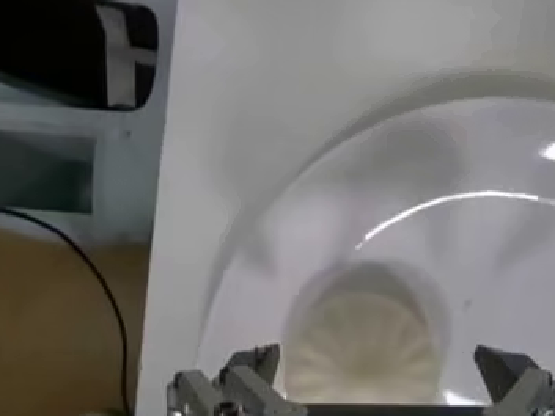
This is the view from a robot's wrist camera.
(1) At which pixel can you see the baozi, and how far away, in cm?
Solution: (363,336), 23.8 cm
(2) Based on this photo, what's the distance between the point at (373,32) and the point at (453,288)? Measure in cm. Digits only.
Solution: 15.4
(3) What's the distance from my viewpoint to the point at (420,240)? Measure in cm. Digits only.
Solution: 27.5
